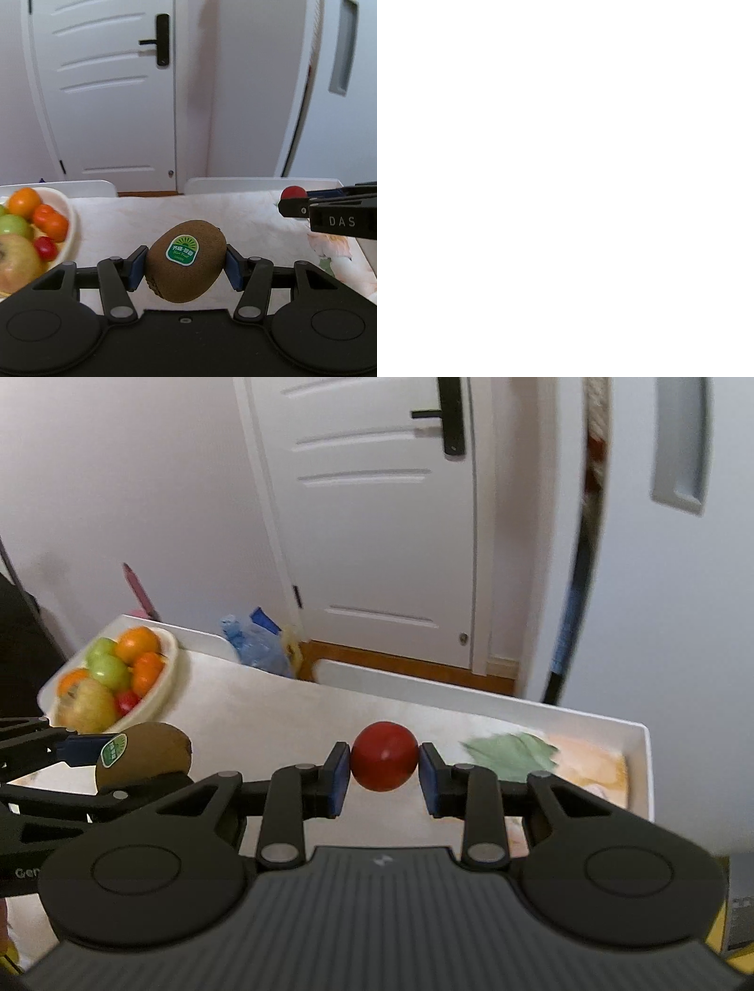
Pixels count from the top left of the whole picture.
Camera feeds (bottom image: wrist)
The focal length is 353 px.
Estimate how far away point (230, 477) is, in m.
1.052
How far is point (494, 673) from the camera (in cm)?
134.9
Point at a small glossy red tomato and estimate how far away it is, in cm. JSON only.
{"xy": [384, 762], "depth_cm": 13.2}
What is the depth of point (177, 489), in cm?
87.3
